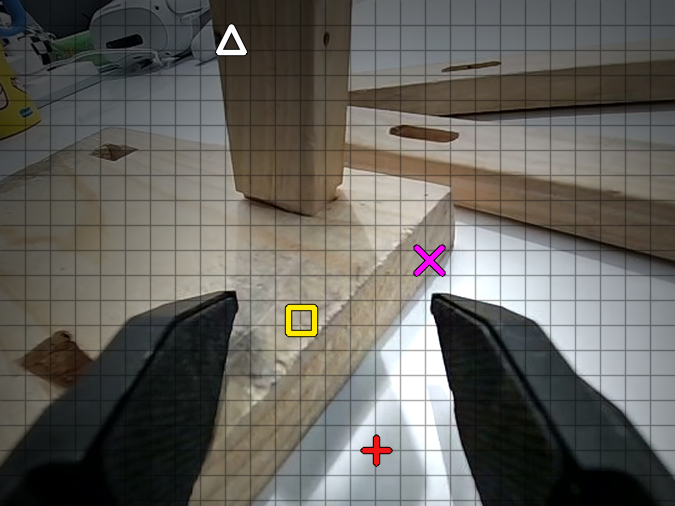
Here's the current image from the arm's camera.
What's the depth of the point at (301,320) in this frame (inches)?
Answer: Close to 3.7 inches.
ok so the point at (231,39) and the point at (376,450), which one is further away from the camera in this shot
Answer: It would be the point at (231,39).
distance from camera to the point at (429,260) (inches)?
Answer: About 5.2 inches.
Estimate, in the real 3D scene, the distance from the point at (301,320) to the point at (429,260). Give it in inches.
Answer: Estimated: 2.2 inches.
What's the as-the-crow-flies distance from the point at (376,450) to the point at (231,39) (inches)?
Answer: About 5.1 inches apart.
